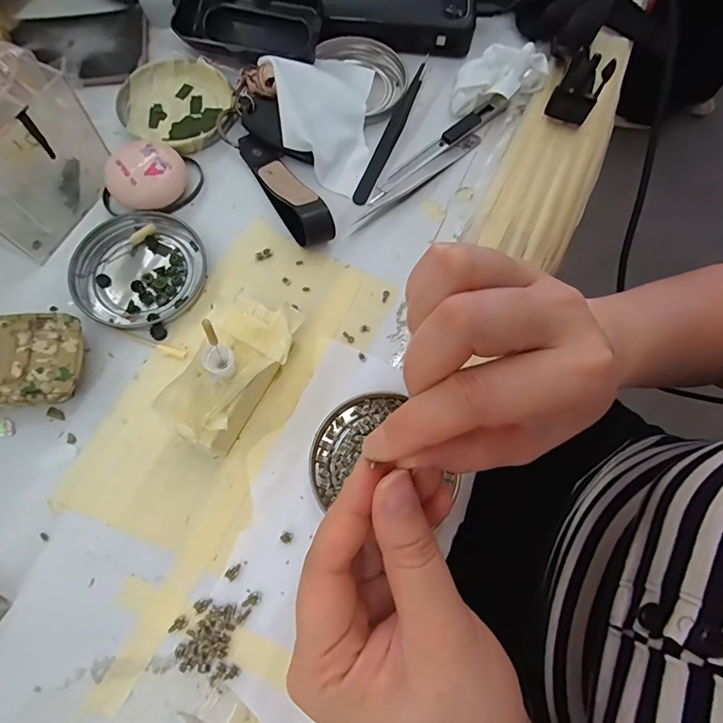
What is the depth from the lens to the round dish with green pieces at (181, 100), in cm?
31.3
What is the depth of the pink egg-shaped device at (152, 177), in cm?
28.3
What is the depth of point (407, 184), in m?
0.300
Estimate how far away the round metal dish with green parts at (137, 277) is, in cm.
27.2
